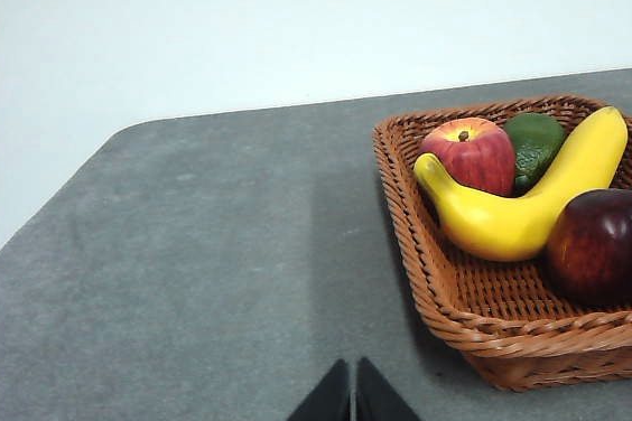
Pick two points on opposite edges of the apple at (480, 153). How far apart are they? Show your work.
True size ≈ 6.5 cm
Opposite edges: (424, 138), (515, 163)
Size in pixels = √((515 − 424)² + (163 − 138)²) = 94 px
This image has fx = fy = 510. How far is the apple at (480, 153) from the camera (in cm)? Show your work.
Depth = focal length × true size ÷ size in pixels = 510 × 6.5 ÷ 94 = 35.3 cm
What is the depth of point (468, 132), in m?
0.35
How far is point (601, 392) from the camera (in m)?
0.25
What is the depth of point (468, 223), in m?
0.29
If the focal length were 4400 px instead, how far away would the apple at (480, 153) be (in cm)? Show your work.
Depth = focal length × true size ÷ size in pixels = 4400 × 6.5 ÷ 94 = 304.3 cm
